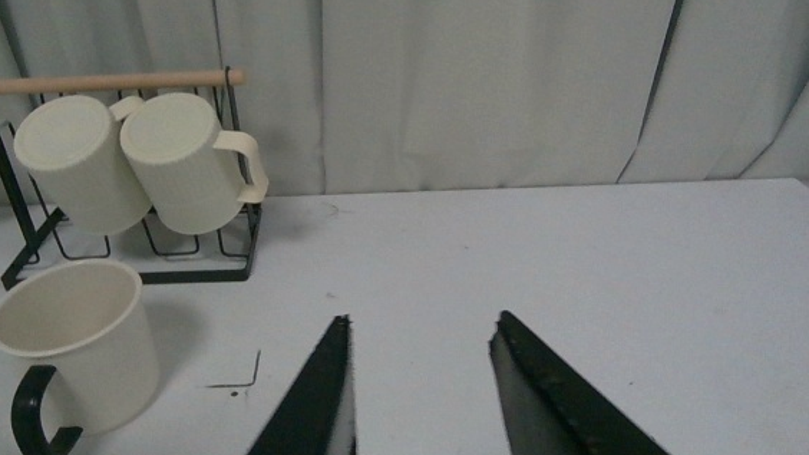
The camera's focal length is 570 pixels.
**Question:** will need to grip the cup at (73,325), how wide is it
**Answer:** approximately 0.083m

